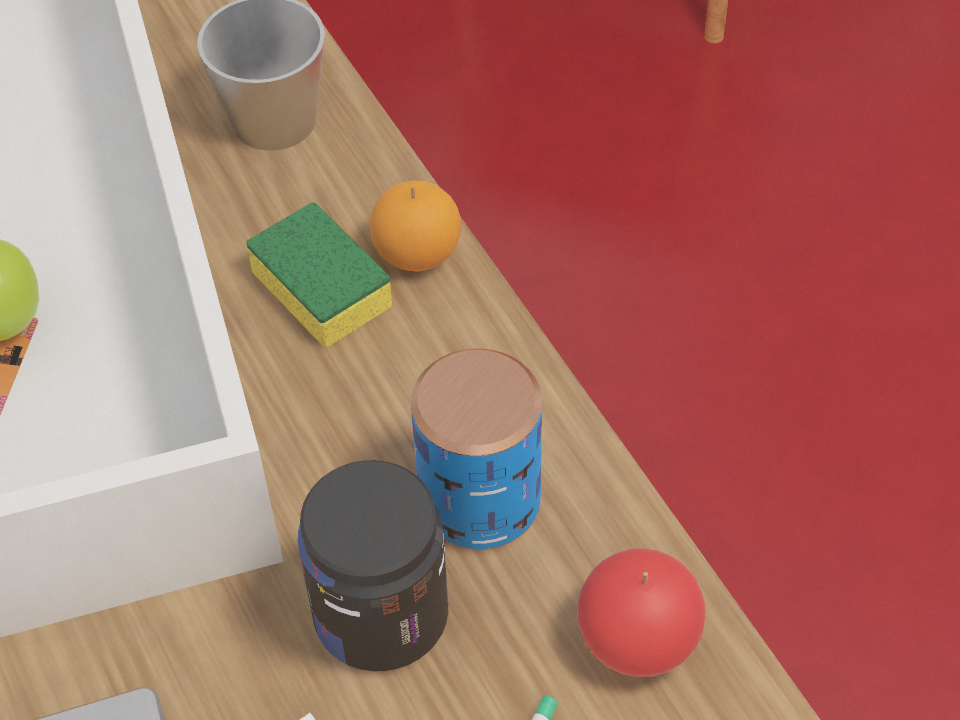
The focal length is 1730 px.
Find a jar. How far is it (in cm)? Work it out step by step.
Position in the image: (374, 565)
Opposite edges: (305, 579), (444, 551)
Apparent span = √((444 − 305)² + (579 − 551)²) = 142 px
Physical span ≈ 7.6 cm
Distance = focal length × physical span / apparent span = 1730 × 7.6 / 142 = 92.6 cm
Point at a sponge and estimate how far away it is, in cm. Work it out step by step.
Position in the image: (319, 274)
Opposite edges: (273, 225), (366, 321)
Apparent span = √((366 − 273)² + (321 − 225)²) = 134 px
Physical span ≈ 9.2 cm
Distance = focal length × physical span / apparent span = 1730 × 9.2 / 134 = 118.8 cm
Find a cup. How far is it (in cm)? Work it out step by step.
Position in the image: (265, 53)
Opposite edges: (209, 75), (320, 75)
Apparent span = 320 − 209 = 111 px
Physical span ≈ 7.6 cm
Distance = focal length × physical span / apparent span = 1730 × 7.6 / 111 = 118.5 cm
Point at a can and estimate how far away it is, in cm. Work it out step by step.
Position in the image: (479, 445)
Opposite edges: (415, 449), (540, 449)
Apparent span = 540 − 415 = 125 px
Physical span ≈ 7.1 cm
Distance = focal length × physical span / apparent span = 1730 × 7.1 / 125 = 98.3 cm
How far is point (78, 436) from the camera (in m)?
1.093
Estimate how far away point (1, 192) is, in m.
1.219
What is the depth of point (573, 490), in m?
1.065
